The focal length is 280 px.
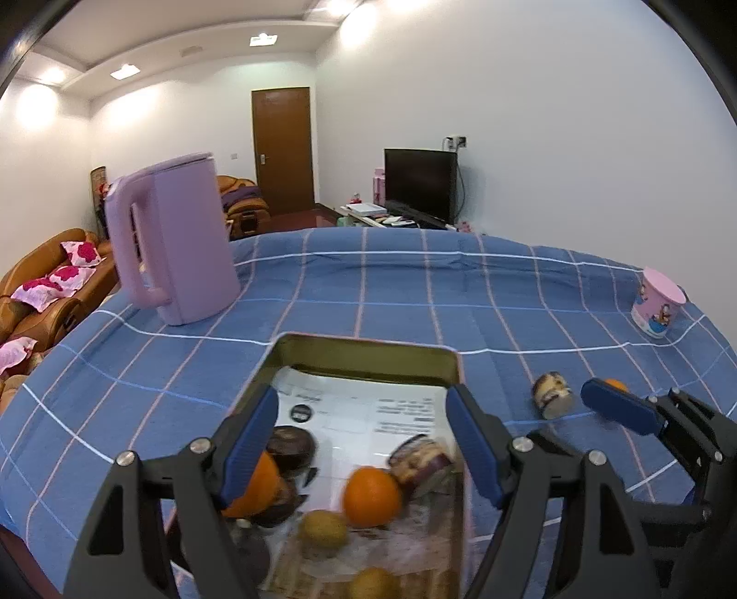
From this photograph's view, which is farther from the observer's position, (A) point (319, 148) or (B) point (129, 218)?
(A) point (319, 148)

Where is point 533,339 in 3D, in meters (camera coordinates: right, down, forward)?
(0.203, 0.028, 0.285)

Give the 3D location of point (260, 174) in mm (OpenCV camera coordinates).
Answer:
(-1480, -2070, 3585)

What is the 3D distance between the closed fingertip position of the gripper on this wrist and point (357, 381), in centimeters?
11.3

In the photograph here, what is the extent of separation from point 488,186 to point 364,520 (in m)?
1.625

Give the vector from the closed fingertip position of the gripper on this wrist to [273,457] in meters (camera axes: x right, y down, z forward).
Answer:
(-0.054, 0.054, 0.024)

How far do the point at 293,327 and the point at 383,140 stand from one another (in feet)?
7.894

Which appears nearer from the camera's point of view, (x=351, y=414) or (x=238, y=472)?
(x=238, y=472)

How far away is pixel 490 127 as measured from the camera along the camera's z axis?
114.6 cm

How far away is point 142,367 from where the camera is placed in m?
0.246

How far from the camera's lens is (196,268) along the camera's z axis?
12.28 inches

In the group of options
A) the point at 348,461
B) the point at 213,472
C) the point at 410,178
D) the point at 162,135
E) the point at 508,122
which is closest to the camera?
the point at 213,472

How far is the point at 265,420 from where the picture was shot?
3.81 inches

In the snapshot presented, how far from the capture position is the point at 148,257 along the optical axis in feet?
0.887

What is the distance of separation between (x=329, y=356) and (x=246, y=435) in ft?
0.521

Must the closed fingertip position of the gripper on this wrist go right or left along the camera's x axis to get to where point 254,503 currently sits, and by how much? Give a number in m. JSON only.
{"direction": "left", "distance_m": 0.051}

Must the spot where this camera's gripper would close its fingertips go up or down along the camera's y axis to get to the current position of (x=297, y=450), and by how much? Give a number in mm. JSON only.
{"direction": "down", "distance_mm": 52}

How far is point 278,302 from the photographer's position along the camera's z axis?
0.360 m

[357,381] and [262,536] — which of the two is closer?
[262,536]

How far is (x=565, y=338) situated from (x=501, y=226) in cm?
127.5

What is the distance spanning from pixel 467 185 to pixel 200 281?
63.21 inches

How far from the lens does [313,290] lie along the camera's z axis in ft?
1.251

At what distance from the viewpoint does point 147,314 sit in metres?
0.330

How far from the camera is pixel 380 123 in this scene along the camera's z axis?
6.813ft

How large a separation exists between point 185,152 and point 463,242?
4.198m

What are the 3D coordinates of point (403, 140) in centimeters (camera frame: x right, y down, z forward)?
(33.4, -137.1, 189.2)

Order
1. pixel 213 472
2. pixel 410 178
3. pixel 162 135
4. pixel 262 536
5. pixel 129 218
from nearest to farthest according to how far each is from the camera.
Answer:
1. pixel 213 472
2. pixel 262 536
3. pixel 129 218
4. pixel 410 178
5. pixel 162 135
